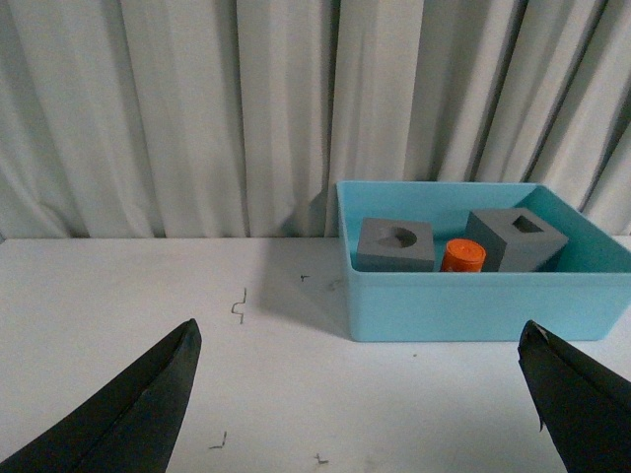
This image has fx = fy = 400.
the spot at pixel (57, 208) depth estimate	24 inches.
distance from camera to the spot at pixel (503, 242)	19 inches.
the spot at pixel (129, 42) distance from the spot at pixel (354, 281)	15 inches.
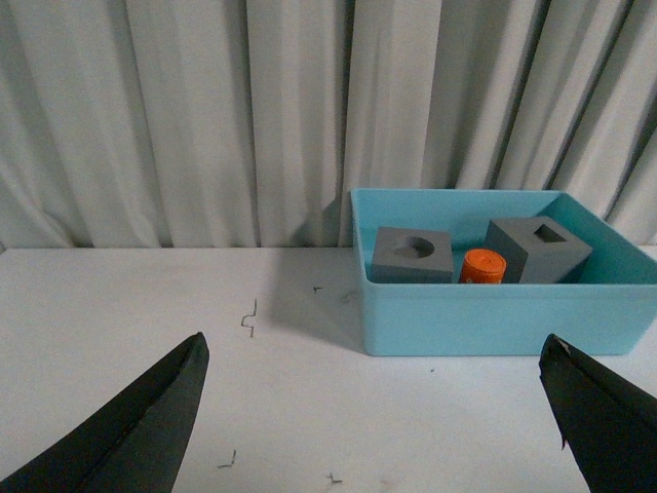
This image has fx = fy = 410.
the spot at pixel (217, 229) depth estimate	24 inches.
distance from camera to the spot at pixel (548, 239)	20 inches.
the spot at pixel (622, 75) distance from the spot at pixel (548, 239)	9 inches.
